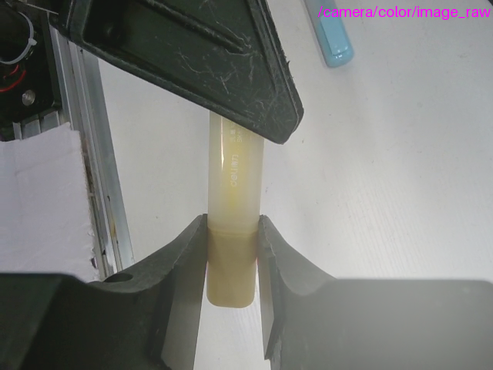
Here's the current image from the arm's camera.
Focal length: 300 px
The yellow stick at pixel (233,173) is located 3 cm from the end effector's fingertips.
